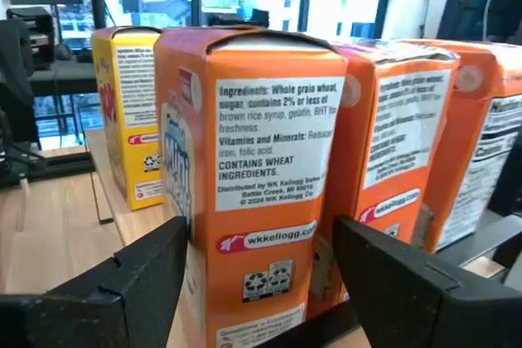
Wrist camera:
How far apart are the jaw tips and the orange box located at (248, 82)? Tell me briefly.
Estimated at 0.053 m.
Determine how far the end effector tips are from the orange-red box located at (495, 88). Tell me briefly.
My estimate: 0.104 m.
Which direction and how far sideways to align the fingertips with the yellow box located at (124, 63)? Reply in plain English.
Roughly 0.077 m to the left for the yellow box located at (124, 63).
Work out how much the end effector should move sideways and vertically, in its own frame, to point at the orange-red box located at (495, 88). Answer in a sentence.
To line the gripper up with the orange-red box located at (495, 88) in its own frame, it should move 0.090 m to the right and 0.045 m up.
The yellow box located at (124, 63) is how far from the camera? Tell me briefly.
0.190 m.
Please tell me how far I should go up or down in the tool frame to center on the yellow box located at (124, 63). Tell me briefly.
0.052 m up.
